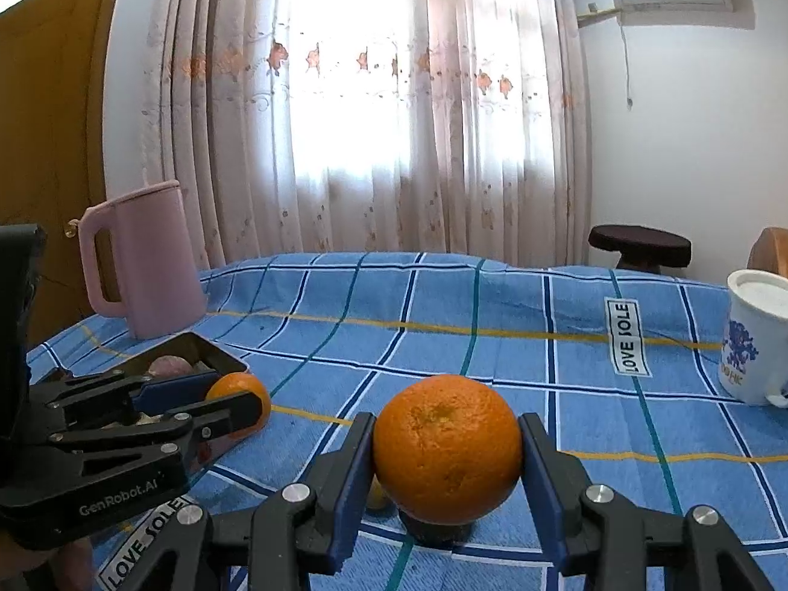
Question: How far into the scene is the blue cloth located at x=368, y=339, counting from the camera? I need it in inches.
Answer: 15.1 inches

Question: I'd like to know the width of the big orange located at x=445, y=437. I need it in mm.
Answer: 43 millimetres

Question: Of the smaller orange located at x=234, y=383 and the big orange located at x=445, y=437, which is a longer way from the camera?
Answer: the smaller orange

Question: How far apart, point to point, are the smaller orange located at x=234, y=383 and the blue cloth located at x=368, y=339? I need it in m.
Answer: 0.211 metres

